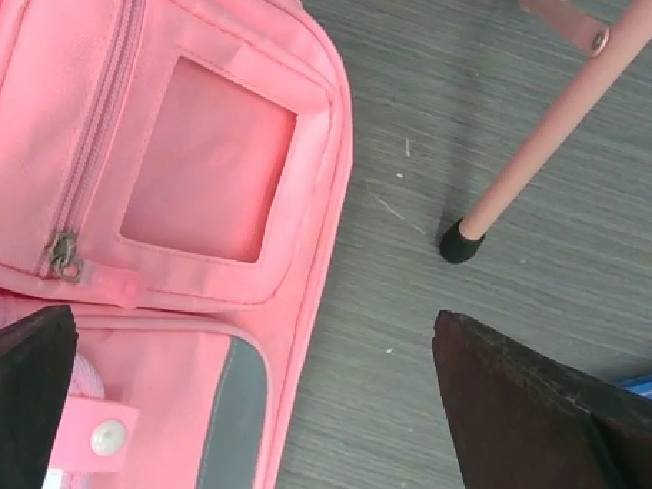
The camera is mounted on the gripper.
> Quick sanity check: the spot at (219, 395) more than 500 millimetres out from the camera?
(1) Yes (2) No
(2)
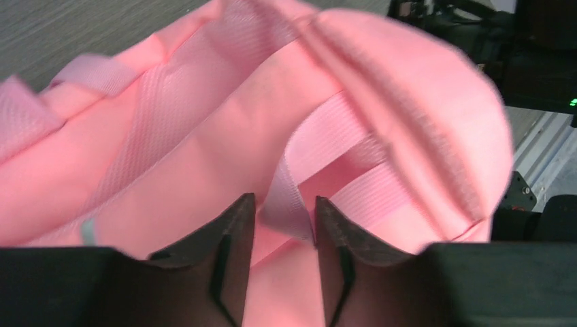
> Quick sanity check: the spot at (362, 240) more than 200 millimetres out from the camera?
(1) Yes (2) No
(2)
